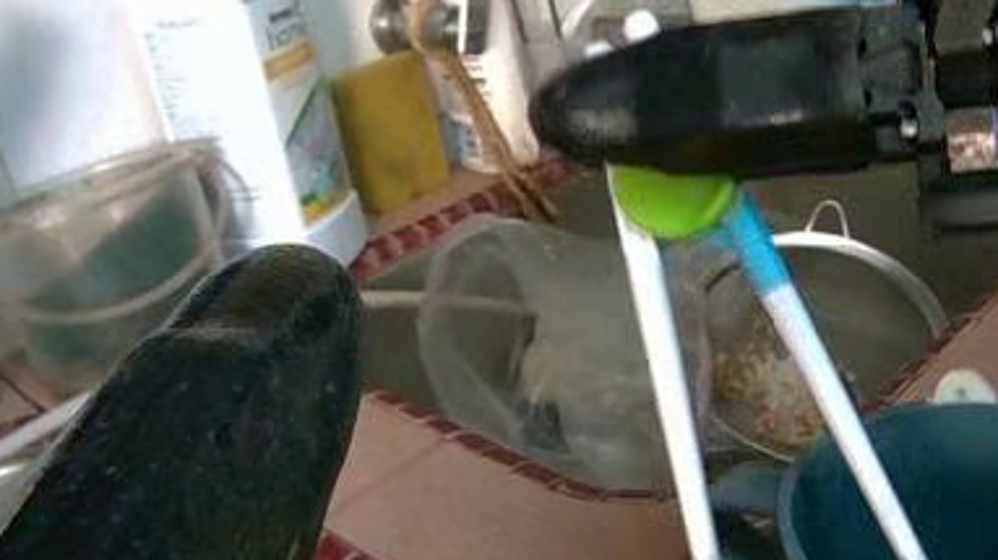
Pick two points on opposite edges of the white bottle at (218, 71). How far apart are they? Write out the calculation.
Physical span ≈ 8.2 cm
Endpoints: (152, 86), (312, 52)
Apparent span = sqrt((312 - 152)^2 + (86 - 52)^2) = 164 px
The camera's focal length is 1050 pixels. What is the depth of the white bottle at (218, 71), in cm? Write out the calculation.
Distance = focal length * physical span / apparent span = 1050 * 8.2 / 164 = 52.5 cm
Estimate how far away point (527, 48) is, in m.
0.714
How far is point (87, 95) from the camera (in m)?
0.562
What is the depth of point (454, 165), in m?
0.734
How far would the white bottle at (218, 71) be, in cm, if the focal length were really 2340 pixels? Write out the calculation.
Distance = focal length * physical span / apparent span = 2340 * 8.2 / 164 = 117.0 cm
